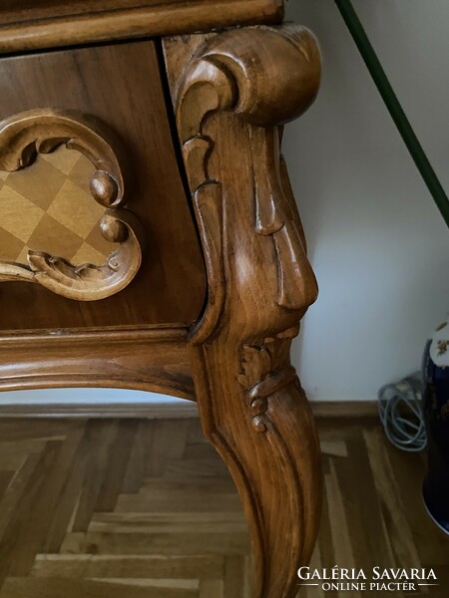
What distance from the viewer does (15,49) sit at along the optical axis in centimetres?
32

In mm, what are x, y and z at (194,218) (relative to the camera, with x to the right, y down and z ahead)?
(-21, -55, 374)

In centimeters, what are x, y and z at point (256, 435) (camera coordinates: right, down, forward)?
(3, 11, 45)

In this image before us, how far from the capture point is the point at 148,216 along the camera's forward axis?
375 mm

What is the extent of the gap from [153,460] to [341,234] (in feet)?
1.90

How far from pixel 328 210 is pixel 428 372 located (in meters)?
0.33

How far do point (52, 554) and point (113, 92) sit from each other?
0.84 metres

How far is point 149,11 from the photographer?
30 centimetres

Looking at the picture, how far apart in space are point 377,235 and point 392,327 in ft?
0.64

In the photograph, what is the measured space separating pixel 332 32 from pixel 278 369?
0.60 m

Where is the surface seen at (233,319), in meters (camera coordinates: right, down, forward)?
(0.01, 0.01, 0.39)

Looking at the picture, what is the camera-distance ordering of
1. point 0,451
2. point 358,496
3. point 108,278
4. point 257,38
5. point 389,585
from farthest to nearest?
point 0,451 → point 358,496 → point 389,585 → point 108,278 → point 257,38

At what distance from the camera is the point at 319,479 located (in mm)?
472

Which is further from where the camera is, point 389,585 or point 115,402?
point 115,402

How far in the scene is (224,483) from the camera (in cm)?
103

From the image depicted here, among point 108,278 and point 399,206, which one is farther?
point 399,206

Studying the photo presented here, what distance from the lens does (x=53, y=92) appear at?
13.1 inches

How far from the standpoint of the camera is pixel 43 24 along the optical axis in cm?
31

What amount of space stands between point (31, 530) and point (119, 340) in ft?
2.25

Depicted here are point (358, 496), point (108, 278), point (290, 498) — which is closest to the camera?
point (108, 278)

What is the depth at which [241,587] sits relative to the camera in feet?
2.74

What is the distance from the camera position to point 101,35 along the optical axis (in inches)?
12.1

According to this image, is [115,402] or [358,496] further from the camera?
[115,402]
